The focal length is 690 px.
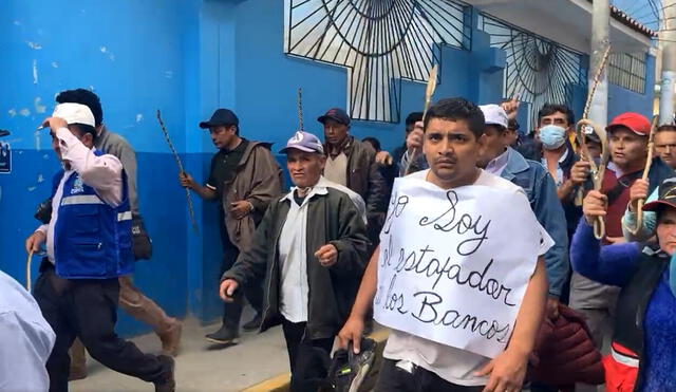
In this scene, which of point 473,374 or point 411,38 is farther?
point 411,38

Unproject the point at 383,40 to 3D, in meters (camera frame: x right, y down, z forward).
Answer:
(0.51, -1.71, 7.57)

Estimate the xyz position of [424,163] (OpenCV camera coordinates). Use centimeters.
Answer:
(50, -19, 400)

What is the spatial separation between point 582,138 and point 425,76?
5.62 m

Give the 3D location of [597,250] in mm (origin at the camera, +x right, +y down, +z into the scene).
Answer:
(999, 212, 2645)

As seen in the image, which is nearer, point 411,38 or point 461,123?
point 461,123

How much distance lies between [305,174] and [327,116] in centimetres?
211

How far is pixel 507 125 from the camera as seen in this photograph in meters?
3.35

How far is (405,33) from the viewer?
793 cm

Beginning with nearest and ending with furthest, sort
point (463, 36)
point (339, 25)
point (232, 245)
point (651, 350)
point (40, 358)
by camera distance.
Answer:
point (40, 358)
point (651, 350)
point (232, 245)
point (339, 25)
point (463, 36)

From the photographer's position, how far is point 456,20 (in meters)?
8.82

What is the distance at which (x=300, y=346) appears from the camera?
11.2ft

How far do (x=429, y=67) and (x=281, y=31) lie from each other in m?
2.84

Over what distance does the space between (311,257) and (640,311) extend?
1573 millimetres

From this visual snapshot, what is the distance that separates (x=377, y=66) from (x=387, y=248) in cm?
517

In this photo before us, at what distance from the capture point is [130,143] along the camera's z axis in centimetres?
498

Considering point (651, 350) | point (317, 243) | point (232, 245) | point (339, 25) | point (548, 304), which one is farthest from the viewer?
point (339, 25)

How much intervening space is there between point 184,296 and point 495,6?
19.4ft

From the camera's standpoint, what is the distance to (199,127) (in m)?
5.36

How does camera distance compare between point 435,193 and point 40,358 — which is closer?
point 40,358

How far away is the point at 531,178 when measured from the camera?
3.24 metres

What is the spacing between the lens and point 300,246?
345cm

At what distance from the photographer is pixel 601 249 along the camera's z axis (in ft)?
8.79
